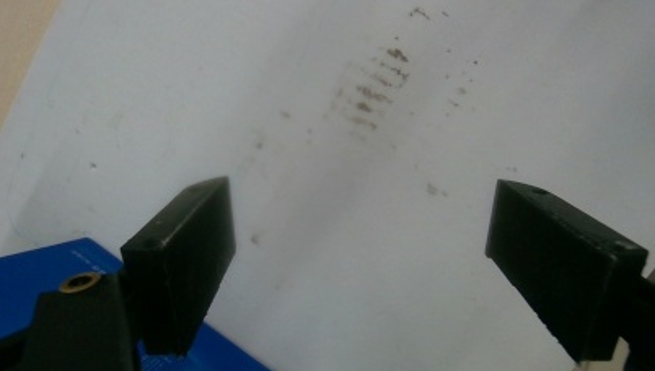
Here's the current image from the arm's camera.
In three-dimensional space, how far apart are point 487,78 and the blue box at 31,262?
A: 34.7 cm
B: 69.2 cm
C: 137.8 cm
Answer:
A
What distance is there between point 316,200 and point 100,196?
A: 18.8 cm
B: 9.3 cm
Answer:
A
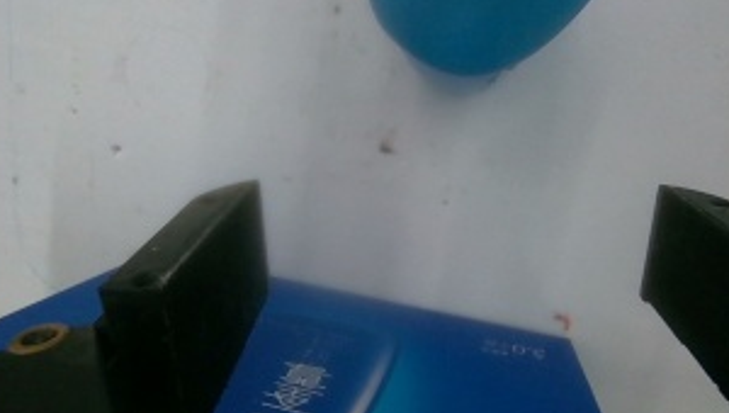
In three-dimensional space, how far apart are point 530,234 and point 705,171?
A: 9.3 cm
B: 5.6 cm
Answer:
A
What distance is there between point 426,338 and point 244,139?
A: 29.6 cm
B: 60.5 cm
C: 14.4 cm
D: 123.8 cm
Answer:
C
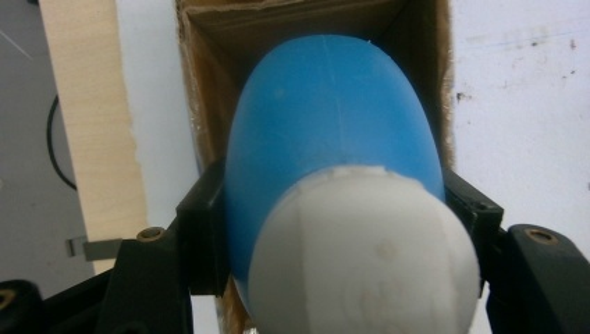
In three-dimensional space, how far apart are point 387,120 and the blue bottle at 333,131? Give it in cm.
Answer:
1.5 cm
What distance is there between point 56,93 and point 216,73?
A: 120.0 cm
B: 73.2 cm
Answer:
A
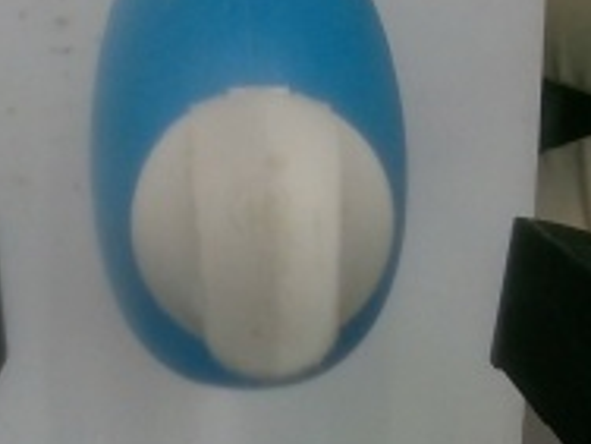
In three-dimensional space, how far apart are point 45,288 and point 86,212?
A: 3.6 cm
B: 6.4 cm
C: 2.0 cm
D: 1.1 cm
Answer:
A
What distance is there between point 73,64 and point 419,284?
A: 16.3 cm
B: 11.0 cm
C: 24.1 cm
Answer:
A
